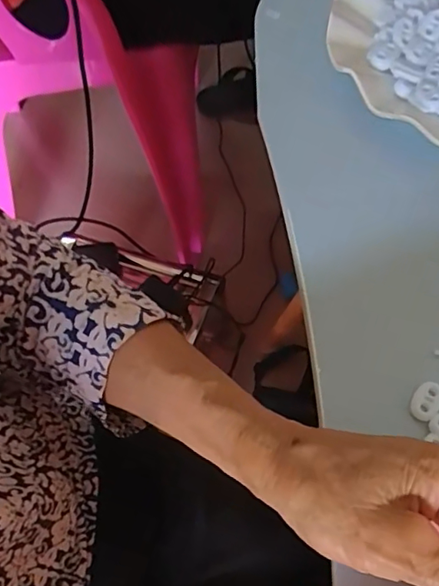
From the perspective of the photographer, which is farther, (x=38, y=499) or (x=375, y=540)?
(x=38, y=499)

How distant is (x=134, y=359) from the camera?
280 mm

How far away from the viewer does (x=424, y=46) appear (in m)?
0.374

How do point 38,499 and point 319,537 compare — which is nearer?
point 319,537

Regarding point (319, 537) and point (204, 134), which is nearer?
point (319, 537)

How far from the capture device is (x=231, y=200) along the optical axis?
1258 millimetres

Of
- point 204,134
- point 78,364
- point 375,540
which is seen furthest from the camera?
point 204,134

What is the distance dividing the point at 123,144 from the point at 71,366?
1.018 metres

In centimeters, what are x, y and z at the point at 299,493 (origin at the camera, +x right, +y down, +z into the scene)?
(3.1, 7.9, 19.7)

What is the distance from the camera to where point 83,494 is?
38.7 centimetres

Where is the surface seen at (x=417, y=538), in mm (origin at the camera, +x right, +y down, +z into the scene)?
(72, 89, 173)

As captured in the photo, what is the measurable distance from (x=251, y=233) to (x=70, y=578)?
1025 mm

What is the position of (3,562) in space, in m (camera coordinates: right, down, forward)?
(-0.123, 0.155, 0.292)

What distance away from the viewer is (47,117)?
151.6cm

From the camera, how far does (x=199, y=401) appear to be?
25.3 centimetres

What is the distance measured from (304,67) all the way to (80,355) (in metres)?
0.239

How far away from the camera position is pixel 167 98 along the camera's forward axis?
3.081ft

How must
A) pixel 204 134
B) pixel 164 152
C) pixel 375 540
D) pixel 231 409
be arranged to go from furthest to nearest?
pixel 204 134
pixel 164 152
pixel 231 409
pixel 375 540

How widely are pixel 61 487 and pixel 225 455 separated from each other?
0.149 m

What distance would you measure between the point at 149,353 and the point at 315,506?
0.124m

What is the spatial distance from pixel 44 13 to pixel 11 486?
0.710 m

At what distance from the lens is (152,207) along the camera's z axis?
52.16 inches

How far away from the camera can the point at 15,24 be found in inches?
32.86
